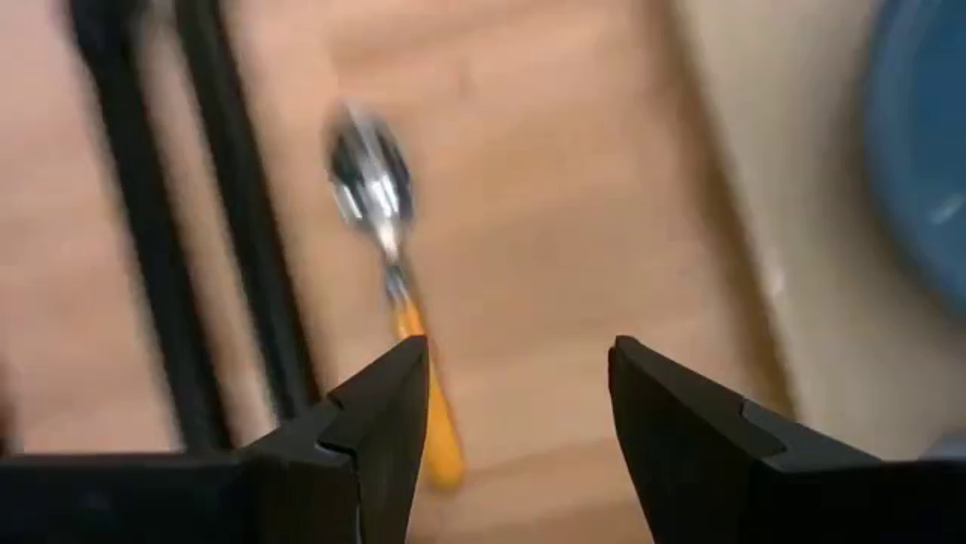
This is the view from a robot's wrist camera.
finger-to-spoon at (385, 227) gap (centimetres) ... 16.1
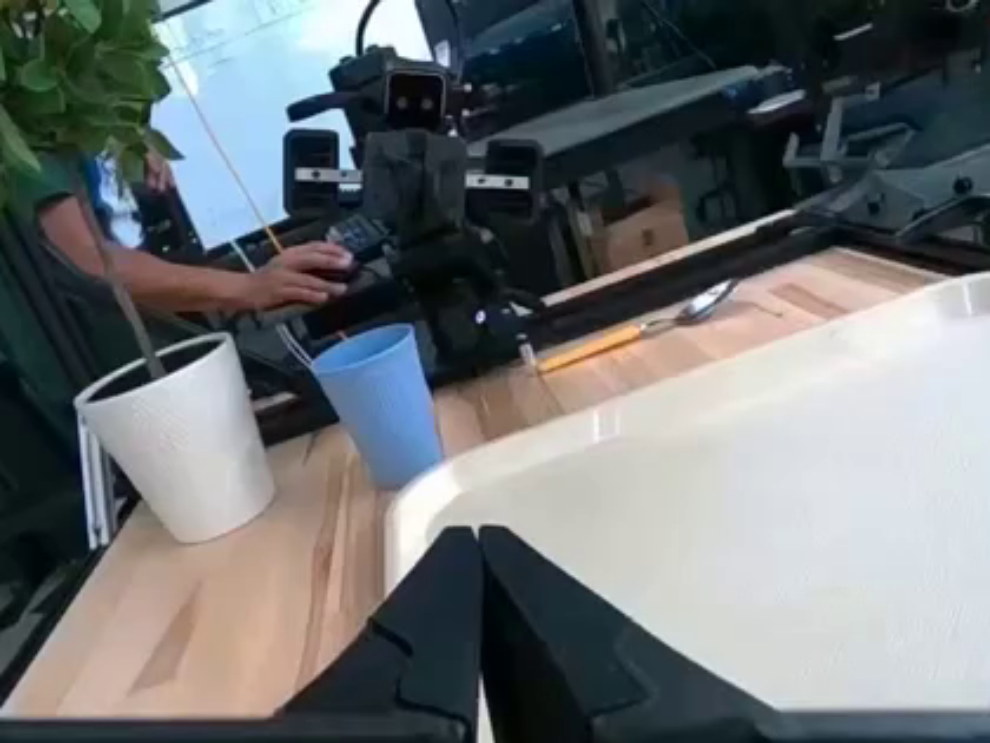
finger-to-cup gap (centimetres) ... 44.3
